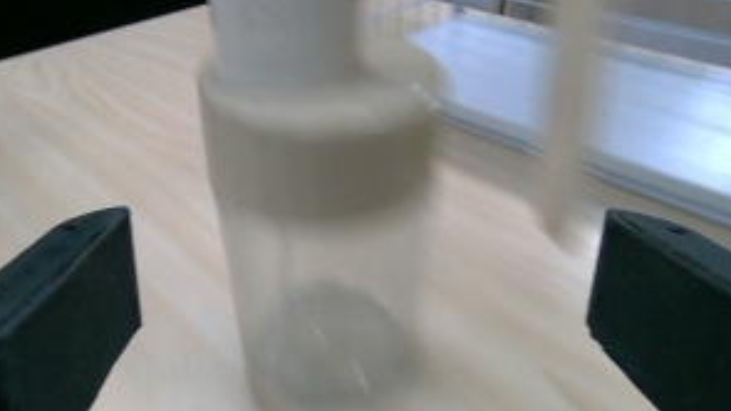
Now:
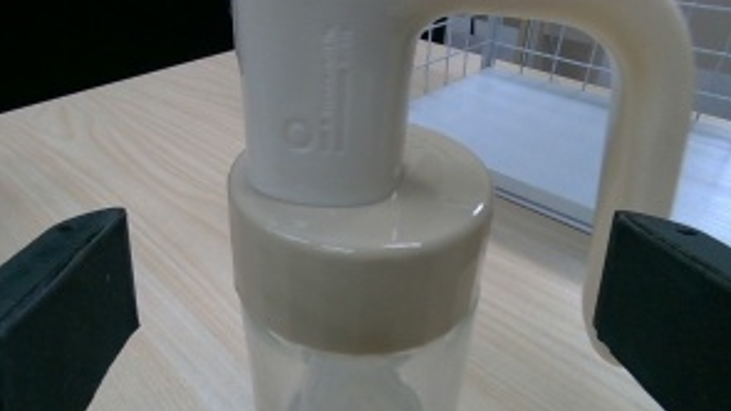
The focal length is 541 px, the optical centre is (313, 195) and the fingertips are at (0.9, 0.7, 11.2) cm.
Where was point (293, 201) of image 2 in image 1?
[257, 86]
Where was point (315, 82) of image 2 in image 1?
out of view
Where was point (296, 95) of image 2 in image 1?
out of view
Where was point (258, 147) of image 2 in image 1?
[224, 36]
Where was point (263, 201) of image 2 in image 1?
[230, 89]
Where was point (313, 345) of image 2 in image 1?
[281, 218]
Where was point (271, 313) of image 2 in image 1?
[243, 192]
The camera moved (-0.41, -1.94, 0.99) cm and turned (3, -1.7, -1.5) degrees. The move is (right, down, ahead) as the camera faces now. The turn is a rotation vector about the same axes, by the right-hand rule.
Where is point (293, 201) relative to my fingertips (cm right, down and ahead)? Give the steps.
Same point in image 1: (257, 86)
Lens distortion: small
Without the rotation = (257, 86) rotated by (-3, 1.7, 1.5) degrees = (276, 114)
Shift in y = 114 - 201 = -87 px
Pixels from centre = 114 - 195 = -81 px
Depth = (focal length * move down - pixels from centre * move ahead) / shift = (541 * (-1.94) - (-81) * 0.99) / (-87) = (-1049.54 - (-80.19)) / (-87) = -969.35 / (-87) = 11.1 cm
Right of the camera = (x - centre x) * depth / focal length = (293 - 313) * 11.1 / 541 = -0.4 cm
Down from the camera = (y - centre y) * depth / focal length = (201 - 195) * 11.1 / 541 = 0.1 cm
Offset = (right, down, depth) - fingertips = (-0.4, 0.1, 11.1) - (0.9, 0.7, 11.2) = (-1.3, -0.6, -0.1) cm
Between the fingers? yes
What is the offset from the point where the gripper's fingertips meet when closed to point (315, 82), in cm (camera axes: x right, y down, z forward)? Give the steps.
Same point in image 1: out of view, so can't triangulate
Estimated depth ≈ 10.1 cm
Right of the camera = (x - centre x) * depth / focal length = (315 - 313) * 10.1 / 541 = 0.0 cm
Down from the camera = (y - centre y) * depth / focal length = (82 - 195) * 10.1 / 541 = -2.1 cm
Offset = (right, down, depth) - fingertips = (0.0, -2.1, 10.1) - (0.9, 0.7, 11.2) = (-0.9, -2.8, -1.1) cm
Between the fingers? no
